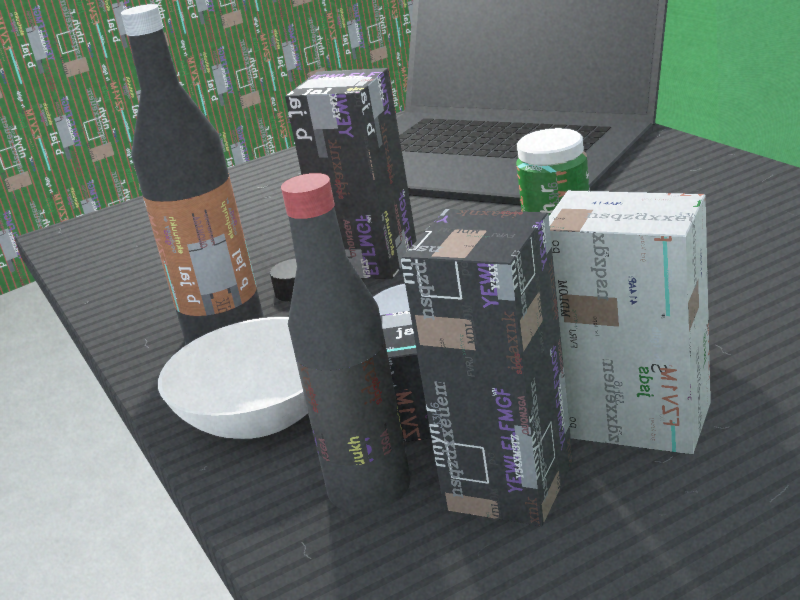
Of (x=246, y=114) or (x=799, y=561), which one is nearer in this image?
(x=799, y=561)

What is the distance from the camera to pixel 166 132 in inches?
34.35

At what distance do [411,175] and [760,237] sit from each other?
0.41 metres

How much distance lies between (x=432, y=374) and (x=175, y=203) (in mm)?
334

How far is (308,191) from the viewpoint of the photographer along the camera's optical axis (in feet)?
2.09

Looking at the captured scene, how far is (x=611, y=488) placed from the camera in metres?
0.71

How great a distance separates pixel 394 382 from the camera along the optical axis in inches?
30.30

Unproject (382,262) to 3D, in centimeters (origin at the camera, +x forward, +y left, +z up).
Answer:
(103.1, 1.7, 3.6)

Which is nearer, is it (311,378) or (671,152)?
(311,378)

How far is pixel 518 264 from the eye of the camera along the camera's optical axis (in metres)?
0.61

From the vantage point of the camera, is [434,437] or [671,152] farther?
[671,152]

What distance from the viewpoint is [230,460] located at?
2.654 ft

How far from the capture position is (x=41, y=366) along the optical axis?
2.98 metres

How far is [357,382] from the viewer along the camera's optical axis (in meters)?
0.68

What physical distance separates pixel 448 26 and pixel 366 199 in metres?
0.50

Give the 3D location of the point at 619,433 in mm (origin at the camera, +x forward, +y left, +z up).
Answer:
(746, -153, -93)

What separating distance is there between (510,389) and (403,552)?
134 millimetres
